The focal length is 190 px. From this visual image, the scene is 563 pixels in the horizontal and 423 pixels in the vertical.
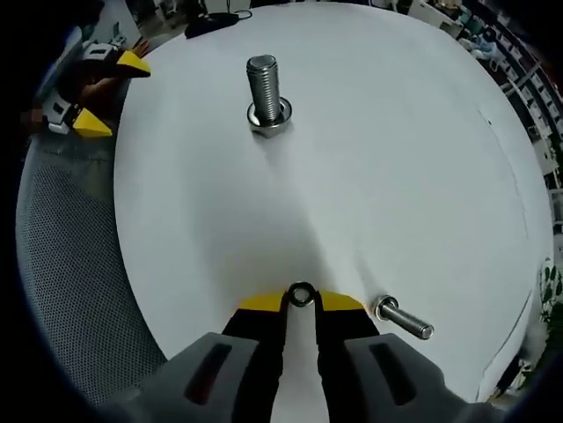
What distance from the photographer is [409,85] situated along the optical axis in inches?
6.65

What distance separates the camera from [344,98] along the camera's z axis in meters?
0.158

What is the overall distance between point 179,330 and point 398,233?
0.673ft

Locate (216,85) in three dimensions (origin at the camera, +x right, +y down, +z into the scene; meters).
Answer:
(-0.087, -0.143, 0.163)

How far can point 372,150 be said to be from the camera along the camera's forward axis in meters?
0.146

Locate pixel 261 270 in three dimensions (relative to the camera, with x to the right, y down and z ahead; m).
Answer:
(-0.022, 0.042, 0.127)

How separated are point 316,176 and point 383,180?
5.8 centimetres

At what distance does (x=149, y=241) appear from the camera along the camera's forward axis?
129 millimetres

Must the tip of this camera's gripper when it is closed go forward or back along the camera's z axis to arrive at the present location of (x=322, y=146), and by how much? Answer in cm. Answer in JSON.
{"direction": "forward", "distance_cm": 1.8}

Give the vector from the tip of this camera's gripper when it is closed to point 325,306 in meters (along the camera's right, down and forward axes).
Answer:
(0.006, -0.004, -0.037)

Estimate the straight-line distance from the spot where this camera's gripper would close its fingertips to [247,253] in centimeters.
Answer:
5.0

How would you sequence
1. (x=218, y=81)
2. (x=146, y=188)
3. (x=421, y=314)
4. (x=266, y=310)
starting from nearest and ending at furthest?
1. (x=266, y=310)
2. (x=421, y=314)
3. (x=146, y=188)
4. (x=218, y=81)

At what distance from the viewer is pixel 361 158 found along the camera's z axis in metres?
0.144

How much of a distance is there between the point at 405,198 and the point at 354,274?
7.7cm

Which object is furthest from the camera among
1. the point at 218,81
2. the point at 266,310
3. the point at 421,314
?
the point at 218,81

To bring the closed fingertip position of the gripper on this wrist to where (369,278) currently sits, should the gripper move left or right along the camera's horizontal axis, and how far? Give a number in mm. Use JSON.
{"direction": "right", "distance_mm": 47}

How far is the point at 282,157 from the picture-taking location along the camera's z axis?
14.4 centimetres

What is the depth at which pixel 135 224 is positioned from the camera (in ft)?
0.432

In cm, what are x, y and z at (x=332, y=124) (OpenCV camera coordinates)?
(3.6, -7.6, 15.1)

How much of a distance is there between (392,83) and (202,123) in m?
0.226

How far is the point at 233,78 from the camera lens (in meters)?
0.165

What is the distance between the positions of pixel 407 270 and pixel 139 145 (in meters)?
0.298

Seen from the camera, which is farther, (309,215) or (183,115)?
(183,115)

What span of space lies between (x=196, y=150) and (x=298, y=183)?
0.320 ft

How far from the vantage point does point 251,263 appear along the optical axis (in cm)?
12.8

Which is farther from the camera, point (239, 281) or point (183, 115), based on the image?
point (183, 115)

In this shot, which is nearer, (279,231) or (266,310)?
(266,310)
